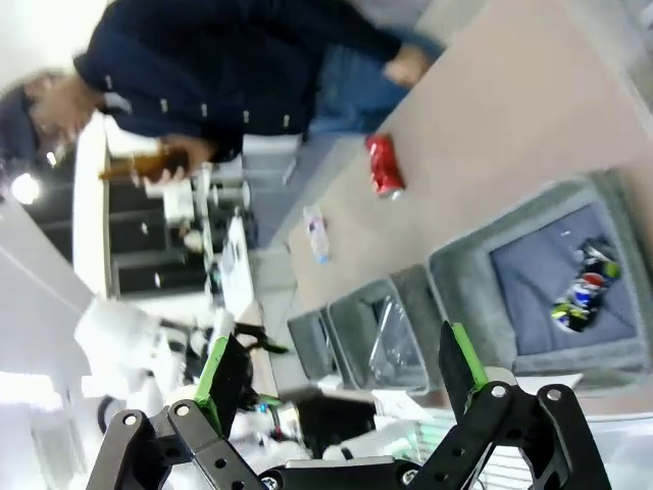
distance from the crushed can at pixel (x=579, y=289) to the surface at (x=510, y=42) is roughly 34.8 cm
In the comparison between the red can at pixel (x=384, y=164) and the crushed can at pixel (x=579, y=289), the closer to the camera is the crushed can.
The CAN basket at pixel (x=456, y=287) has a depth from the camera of 52.3 cm.
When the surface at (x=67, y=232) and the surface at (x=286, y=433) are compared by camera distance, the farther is the surface at (x=67, y=232).
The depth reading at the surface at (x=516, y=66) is 42.7 cm.
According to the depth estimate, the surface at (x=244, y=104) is 75.2 cm from the camera.
